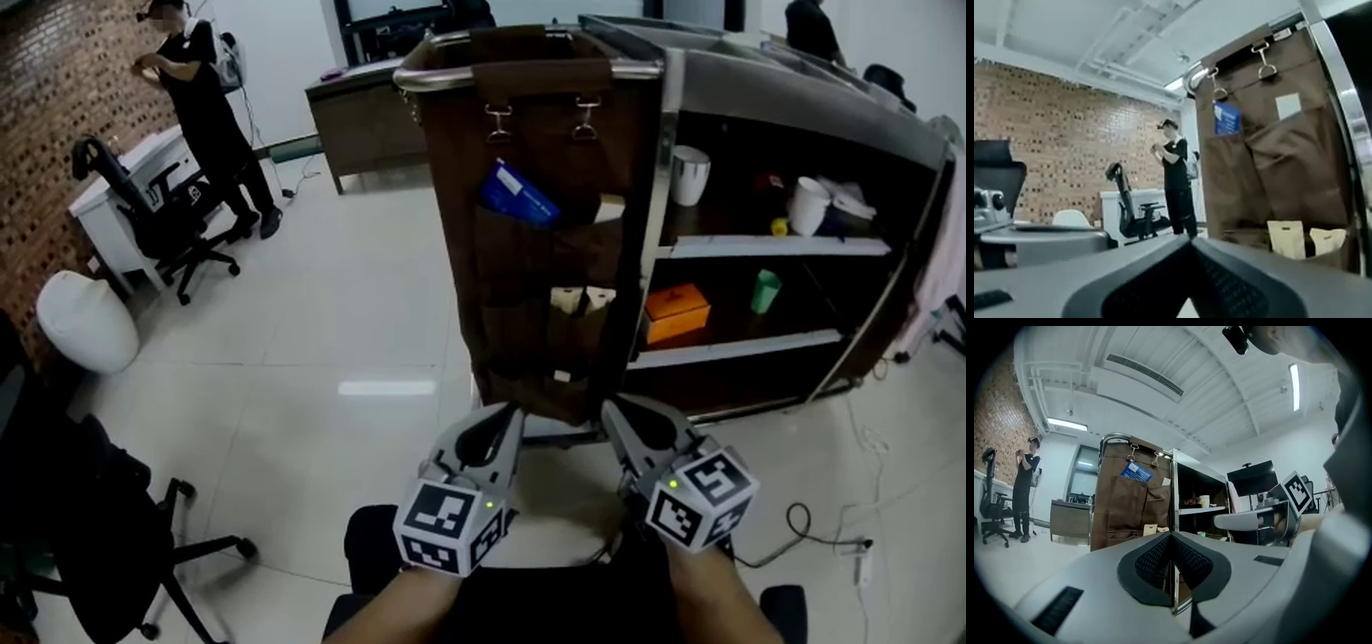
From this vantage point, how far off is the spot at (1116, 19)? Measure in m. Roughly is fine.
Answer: 2.0 metres.
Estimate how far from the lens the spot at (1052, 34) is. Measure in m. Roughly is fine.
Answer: 2.3 metres.
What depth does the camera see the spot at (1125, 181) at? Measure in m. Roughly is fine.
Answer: 2.4 metres.
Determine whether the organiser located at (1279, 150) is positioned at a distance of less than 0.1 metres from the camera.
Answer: Nope.
